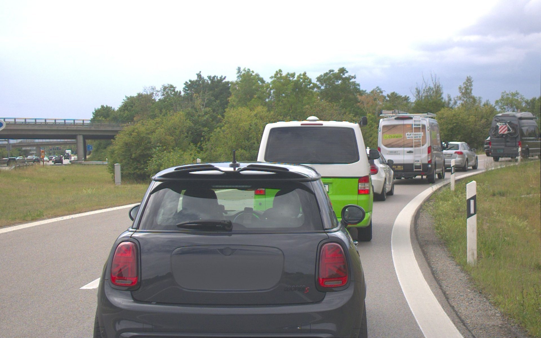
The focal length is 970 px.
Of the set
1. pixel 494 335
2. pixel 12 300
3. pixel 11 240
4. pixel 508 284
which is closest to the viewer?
pixel 494 335

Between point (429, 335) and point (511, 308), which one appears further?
point (511, 308)

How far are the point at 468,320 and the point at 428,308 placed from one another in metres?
0.41

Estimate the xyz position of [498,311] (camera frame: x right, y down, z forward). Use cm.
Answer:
(227, 142, 951)

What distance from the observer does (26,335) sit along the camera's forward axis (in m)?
7.96

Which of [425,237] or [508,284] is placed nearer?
[508,284]

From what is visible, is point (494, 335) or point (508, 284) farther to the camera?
point (508, 284)

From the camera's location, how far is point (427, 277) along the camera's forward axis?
37.2 ft

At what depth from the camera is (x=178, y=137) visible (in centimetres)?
6238

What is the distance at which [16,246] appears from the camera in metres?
14.7

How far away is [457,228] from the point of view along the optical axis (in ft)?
56.4

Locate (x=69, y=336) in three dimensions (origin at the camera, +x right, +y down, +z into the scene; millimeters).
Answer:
(-1631, 1390, 7907)

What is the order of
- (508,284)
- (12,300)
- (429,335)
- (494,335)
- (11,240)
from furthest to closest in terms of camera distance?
1. (11,240)
2. (508,284)
3. (12,300)
4. (494,335)
5. (429,335)

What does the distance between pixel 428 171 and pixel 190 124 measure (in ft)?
118

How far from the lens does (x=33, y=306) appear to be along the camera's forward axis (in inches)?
366

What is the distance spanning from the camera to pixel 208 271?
5.87m

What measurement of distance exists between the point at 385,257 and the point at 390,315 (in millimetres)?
4577

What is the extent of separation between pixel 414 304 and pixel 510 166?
37.5 metres

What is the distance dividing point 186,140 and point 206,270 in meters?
63.4

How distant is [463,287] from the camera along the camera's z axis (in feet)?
36.3

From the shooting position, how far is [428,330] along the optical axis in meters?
8.22

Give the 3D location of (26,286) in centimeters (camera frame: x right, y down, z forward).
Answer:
(-267, 133, 1067)

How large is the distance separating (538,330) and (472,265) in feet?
13.7
